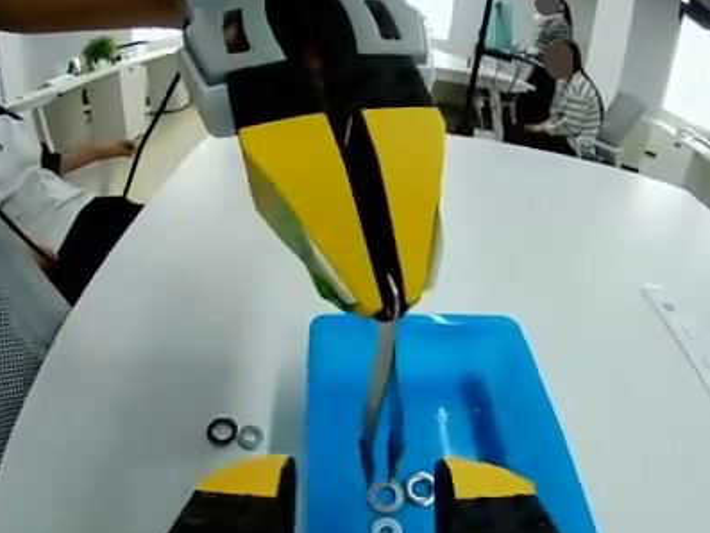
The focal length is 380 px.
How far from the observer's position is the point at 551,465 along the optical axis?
0.147 metres

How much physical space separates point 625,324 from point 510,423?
0.655ft

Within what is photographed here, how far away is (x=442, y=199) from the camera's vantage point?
0.454m

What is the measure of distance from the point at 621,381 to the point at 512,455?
13.8 cm

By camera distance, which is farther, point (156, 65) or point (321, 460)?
point (156, 65)

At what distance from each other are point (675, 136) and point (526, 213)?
2975 mm

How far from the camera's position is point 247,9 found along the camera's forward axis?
9.6 centimetres

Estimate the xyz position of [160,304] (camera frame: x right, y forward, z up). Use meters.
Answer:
(-0.157, 0.275, -0.029)

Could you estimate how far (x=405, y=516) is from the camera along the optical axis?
16.1cm

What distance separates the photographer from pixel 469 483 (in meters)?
0.083

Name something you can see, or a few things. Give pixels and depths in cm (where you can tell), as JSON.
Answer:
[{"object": "blue container", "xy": [512, 392], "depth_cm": 19.6}, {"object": "tweezers", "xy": [378, 380]}]

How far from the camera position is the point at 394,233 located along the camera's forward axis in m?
0.080

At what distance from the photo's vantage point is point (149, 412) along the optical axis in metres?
0.199

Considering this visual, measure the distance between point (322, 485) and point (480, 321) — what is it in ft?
0.425

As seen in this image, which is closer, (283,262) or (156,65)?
(283,262)

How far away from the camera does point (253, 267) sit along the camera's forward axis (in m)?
0.322

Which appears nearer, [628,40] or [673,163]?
[673,163]

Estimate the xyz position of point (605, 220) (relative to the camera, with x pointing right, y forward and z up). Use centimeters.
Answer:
(37.0, 47.1, 7.4)
